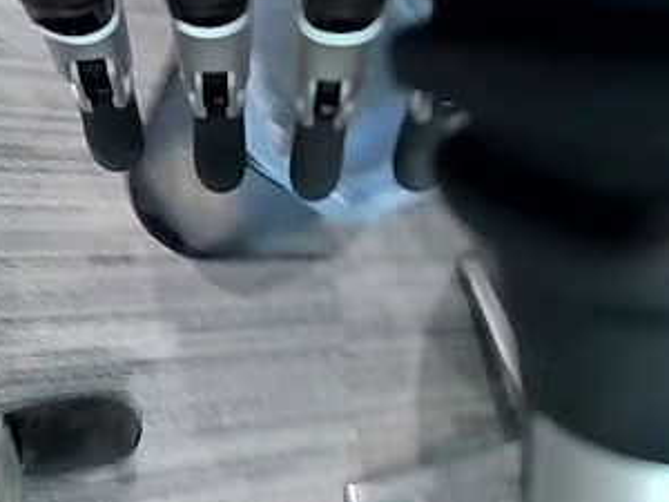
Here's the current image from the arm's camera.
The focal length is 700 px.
Which is closer to the camera if you compare the surface at (558, 293) and the surface at (241, 362)?
Answer: Closer: the surface at (558, 293)
Guess how far the surface at (543, 244) is from the lens. (Unit: centimetres) A rough figure will do.
Answer: Estimated at 6cm.
What's the distance from my viewpoint to the surface at (551, 364), in centimetres? A rough figure will do.
Answer: Roughly 7cm.
